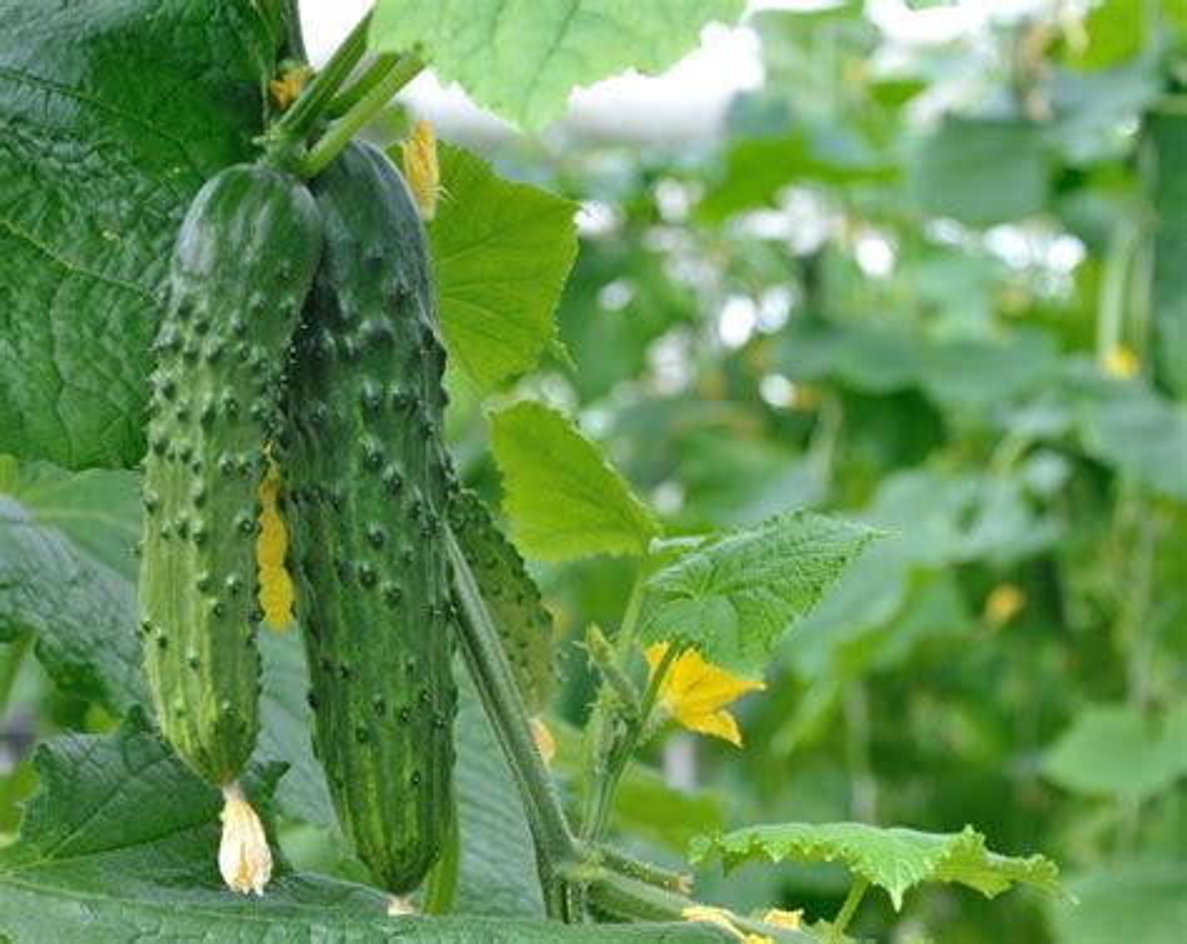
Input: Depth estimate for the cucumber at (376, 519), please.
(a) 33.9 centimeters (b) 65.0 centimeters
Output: b
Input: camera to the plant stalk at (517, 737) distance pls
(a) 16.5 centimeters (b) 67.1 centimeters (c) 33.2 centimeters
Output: b
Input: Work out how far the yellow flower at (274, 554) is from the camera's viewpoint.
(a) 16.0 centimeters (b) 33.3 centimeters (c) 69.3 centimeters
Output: c
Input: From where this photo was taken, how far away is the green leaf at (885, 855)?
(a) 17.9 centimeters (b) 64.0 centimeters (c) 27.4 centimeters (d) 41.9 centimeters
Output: b
